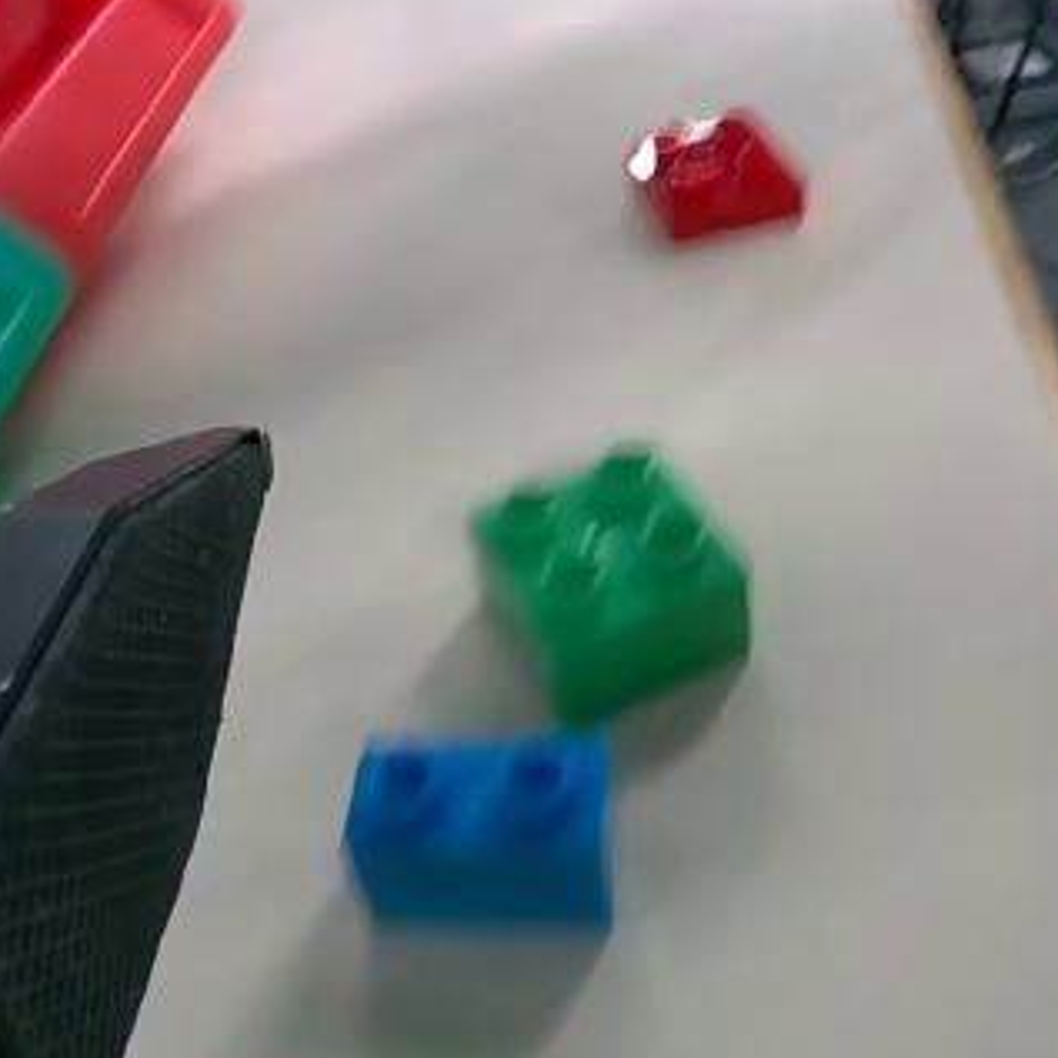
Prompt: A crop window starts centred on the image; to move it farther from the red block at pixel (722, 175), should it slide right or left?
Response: left

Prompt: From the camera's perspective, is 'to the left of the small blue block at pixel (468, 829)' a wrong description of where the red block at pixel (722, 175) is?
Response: yes

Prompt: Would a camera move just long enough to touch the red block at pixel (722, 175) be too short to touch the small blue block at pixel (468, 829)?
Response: no

